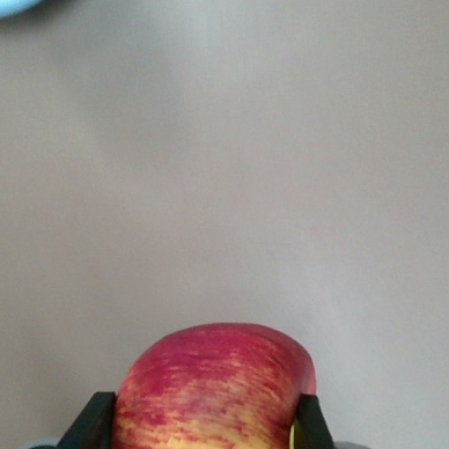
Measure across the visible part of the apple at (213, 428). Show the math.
True span ≈ 5.3 cm
Endpoints: (113, 428), (291, 428)
Span in pixels = 291 − 113 = 178 px
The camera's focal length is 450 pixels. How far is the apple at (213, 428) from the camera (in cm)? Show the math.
Depth = focal length × true span / span in pixels = 450 × 5.3 / 178 = 13.4 cm
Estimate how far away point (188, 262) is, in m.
0.414
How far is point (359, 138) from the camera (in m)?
0.389
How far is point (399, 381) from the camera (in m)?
0.452
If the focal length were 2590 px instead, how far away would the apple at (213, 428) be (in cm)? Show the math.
Depth = focal length × true span / span in pixels = 2590 × 5.3 / 178 = 77.1 cm
